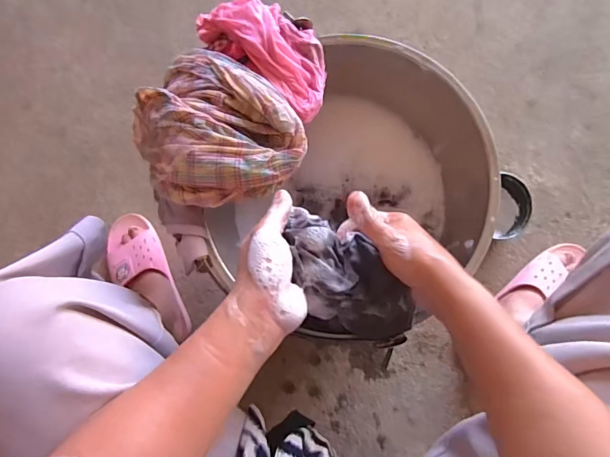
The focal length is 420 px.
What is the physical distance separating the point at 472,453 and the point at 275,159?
1.048 feet

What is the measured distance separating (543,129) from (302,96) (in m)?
0.508

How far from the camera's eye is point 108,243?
0.720m

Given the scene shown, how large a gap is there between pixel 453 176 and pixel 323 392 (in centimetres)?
40.0

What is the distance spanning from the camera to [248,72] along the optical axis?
0.420 meters

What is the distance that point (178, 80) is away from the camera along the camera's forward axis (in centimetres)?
43.9

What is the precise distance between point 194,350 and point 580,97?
2.544 ft

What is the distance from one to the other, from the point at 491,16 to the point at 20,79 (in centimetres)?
91.9

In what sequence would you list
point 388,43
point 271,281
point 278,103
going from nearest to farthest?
point 271,281
point 278,103
point 388,43

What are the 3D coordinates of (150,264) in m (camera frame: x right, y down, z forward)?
(-0.256, 0.059, 0.671)

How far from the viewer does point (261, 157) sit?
1.310 feet

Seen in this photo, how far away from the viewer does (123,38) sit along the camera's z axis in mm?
791

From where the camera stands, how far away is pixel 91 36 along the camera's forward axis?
0.802 metres

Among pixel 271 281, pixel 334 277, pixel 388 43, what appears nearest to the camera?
pixel 271 281

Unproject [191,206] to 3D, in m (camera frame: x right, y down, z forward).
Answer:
(-0.116, -0.022, 0.416)

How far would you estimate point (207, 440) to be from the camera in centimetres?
29.3

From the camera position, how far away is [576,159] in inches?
29.28

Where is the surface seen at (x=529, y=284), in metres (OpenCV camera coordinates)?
(0.333, 0.084, 0.651)

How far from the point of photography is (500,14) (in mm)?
779

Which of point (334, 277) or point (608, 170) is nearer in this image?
point (334, 277)

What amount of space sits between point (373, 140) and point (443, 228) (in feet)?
0.484

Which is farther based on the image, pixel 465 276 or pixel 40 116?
pixel 40 116
